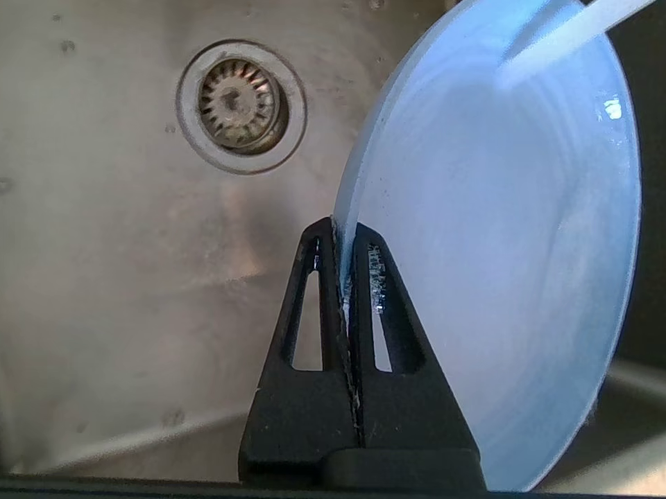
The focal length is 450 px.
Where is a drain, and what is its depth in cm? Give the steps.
Location: (240, 92)
Opposite edges: (193, 59), (289, 155)
Size in pixels = sqrt((289 - 193)**2 + (155 - 59)**2) = 136 px
Real size ~ 11.5 cm
Depth = focal length * real size / size in pixels = 450 * 11.5 / 136 = 38.1 cm
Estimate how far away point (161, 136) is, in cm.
37.5
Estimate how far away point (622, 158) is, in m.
0.21
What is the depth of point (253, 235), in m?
0.41
